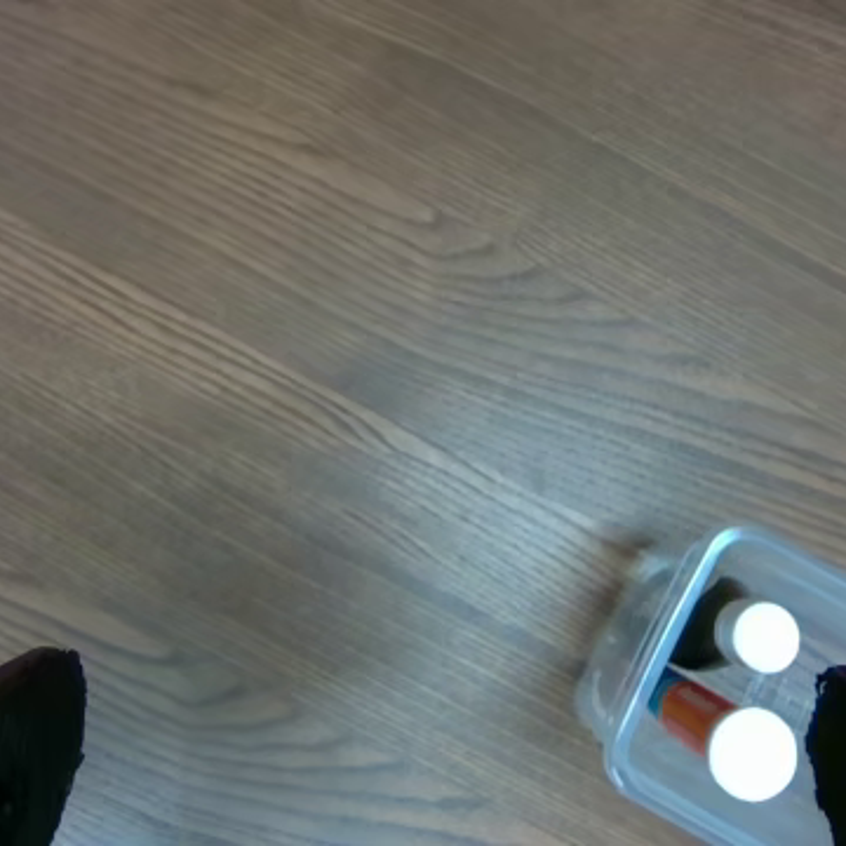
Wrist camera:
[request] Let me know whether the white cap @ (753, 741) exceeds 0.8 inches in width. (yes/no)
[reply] yes
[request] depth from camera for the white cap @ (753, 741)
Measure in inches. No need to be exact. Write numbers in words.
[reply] twelve inches
